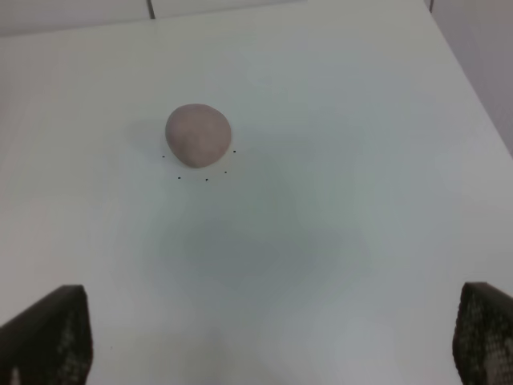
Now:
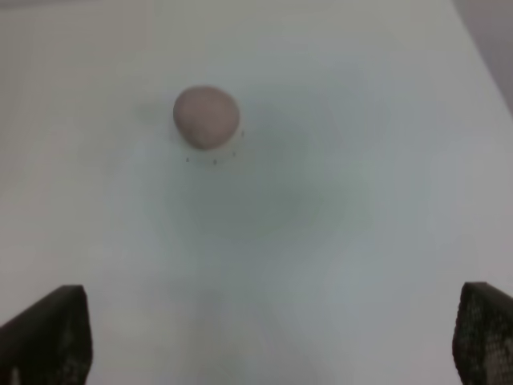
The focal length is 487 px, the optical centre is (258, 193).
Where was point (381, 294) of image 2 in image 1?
[374, 302]
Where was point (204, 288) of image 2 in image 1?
[196, 299]
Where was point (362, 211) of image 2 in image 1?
[353, 222]
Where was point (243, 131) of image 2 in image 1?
[235, 149]
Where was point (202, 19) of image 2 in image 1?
[195, 50]
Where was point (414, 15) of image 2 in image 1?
[399, 44]
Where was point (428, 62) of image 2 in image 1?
[413, 85]
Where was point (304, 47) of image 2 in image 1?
[294, 73]
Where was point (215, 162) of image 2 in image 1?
[207, 178]
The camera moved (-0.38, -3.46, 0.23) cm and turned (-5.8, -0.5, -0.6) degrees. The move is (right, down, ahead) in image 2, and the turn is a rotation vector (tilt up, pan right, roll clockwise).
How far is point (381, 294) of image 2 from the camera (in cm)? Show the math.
Same point in image 1: (374, 302)
Lens distortion: small
Corrected for the turn = (374, 302) rotated by (5.8, 0.5, 0.6) degrees = (376, 253)
Shift in y = 253 - 294 = -41 px
Pixels from centre = 253 - 193 = 60 px
Depth = (focal length * move down - pixels from centre * move ahead) / shift = (487 * (-3.46) - 60 * 0.23) / (-41) = (-1685.02 - 13.8) / (-41) = -1698.82 / (-41) = 41.4 cm
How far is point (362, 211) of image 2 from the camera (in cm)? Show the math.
Same point in image 1: (353, 222)
Lens distortion: small
Corrected for the turn = (353, 222) rotated by (5.8, 0.5, 0.6) degrees = (357, 174)
Shift in y = 174 - 211 = -37 px
Pixels from centre = 174 - 193 = -19 px
Depth = (focal length * move down - pixels from centre * move ahead) / shift = (487 * (-3.46) - (-19) * 0.23) / (-37) = (-1685.02 - (-4.37)) / (-37) = -1680.65 / (-37) = 45.4 cm
